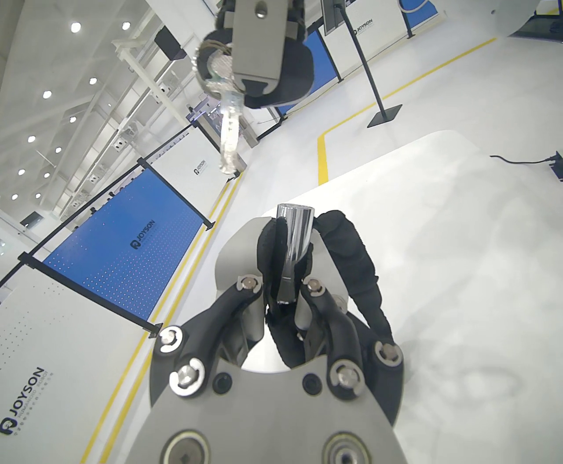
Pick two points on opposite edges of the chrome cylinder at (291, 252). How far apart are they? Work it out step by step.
Real size ≈ 4.9 cm
Edge pixels: (287, 303), (296, 204)
Apparent size = sqrt((296 - 287)^2 + (303 - 204)^2) = 99 px
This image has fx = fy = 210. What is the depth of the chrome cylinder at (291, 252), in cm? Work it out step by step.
Distance = focal length * real size / apparent size = 210 * 4.9 / 99 = 10.4 cm
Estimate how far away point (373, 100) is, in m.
2.541
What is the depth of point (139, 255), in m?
2.076
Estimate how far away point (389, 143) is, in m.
1.735
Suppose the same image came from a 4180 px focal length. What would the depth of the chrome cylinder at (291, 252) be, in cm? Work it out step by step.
Distance = focal length * real size / apparent size = 4180 * 4.9 / 99 = 206.9 cm
